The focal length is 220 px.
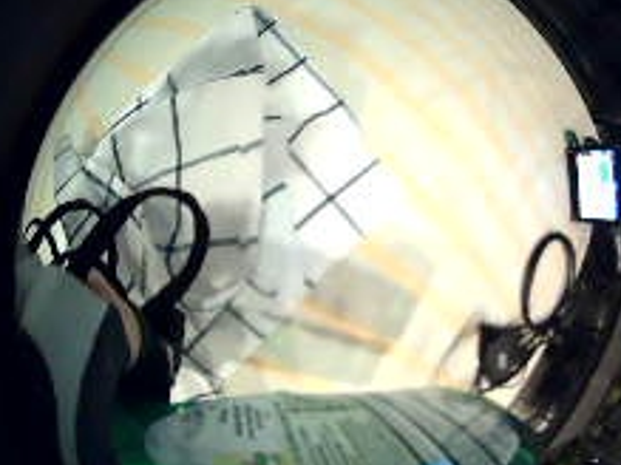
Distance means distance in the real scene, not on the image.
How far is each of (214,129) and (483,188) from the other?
0.848 ft

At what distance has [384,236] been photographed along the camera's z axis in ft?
0.581

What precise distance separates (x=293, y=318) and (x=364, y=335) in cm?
6.7

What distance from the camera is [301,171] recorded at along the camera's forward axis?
16.7cm

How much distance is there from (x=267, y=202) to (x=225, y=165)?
0.135 ft

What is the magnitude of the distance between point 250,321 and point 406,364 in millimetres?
161

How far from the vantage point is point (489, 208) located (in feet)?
0.614

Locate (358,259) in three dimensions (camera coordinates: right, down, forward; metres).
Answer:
(0.040, 0.022, 0.176)

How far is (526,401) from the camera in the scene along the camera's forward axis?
0.705 m

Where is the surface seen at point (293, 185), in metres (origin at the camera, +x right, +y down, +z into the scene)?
(-0.013, -0.036, 0.167)

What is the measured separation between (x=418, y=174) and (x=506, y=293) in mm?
192

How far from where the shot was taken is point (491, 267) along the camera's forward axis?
0.186 meters

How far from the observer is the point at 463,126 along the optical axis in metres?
0.186

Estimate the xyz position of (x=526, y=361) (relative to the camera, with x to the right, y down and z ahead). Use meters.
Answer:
(0.299, 0.172, 0.163)

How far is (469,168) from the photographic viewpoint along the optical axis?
18.6 cm

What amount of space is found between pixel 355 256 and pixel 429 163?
0.115 meters

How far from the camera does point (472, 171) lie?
0.186m

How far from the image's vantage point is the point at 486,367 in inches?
6.48
